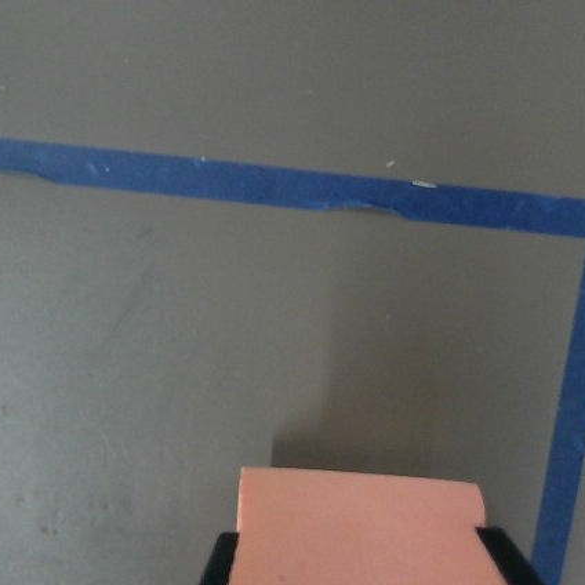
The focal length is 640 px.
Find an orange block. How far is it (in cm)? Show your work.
Position in the image: (359, 566)
Edge pixels: (233, 564), (494, 564)
Span in the image = 494 - 233 = 261 px
Actual span: about 5.6 cm
Distance from the camera = focal length * actual span / span in the image = 640 * 5.6 / 261 = 13.7 cm
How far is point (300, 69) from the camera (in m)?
0.161
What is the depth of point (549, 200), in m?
0.167
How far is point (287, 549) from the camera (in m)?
0.134
